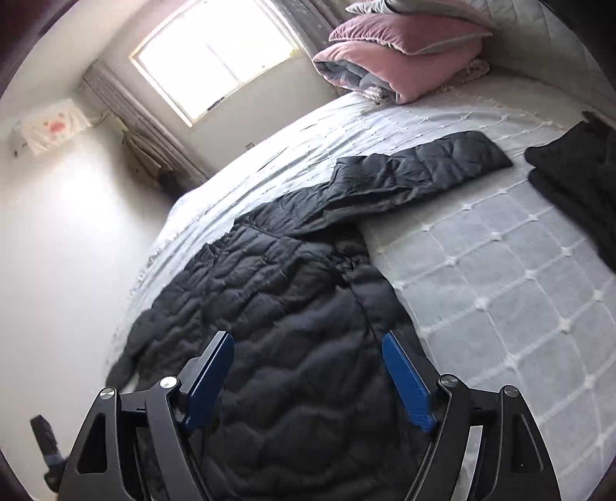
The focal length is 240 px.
distance from pixel (465, 293) to the black quilted puffer jacket at (292, 308), in m?
Answer: roughly 0.207 m
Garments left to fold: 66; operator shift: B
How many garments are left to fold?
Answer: There are 66 garments left to fold.
depth of the black quilted puffer jacket at (292, 308)
(Unit: m)
Answer: roughly 0.296 m
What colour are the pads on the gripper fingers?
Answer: Blue
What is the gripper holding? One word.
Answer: Nothing
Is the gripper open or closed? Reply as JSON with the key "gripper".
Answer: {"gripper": "open"}
